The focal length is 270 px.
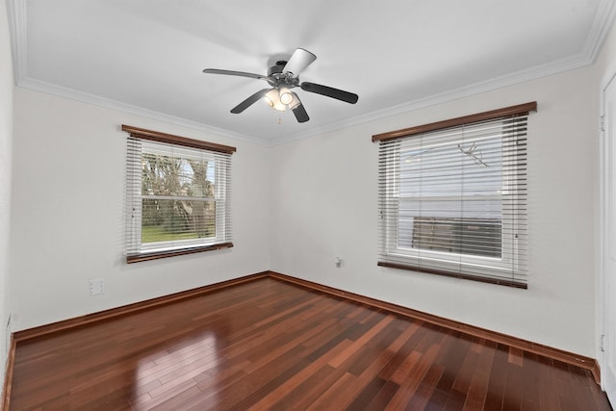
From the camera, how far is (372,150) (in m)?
3.35

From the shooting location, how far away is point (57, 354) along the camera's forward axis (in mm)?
2160

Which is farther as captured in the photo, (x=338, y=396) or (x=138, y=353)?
(x=138, y=353)

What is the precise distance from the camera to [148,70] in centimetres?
230

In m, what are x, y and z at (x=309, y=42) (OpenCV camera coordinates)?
(0.01, -1.15, 1.91)

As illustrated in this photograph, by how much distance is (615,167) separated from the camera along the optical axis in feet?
5.30

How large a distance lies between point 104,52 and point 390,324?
3.40 m

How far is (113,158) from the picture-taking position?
9.69ft

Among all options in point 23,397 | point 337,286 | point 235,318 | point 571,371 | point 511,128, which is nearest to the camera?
point 23,397

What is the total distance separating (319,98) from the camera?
287 cm

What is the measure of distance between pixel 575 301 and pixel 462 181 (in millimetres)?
1268

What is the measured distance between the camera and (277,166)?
4.54 m

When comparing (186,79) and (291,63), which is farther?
(186,79)

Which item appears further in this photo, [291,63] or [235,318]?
[235,318]

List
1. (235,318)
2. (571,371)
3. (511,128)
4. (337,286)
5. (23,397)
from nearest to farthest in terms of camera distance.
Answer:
(23,397)
(571,371)
(511,128)
(235,318)
(337,286)

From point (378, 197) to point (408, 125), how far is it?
34.7 inches

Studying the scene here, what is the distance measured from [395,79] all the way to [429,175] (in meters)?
1.07

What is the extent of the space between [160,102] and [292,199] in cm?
217

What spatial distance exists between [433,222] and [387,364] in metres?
1.51

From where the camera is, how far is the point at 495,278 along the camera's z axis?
2459 millimetres

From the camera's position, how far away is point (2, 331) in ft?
5.56

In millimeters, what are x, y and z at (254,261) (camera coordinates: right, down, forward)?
(-870, 909, 4410)

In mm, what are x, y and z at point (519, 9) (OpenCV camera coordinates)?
(1241, -1154, 1592)
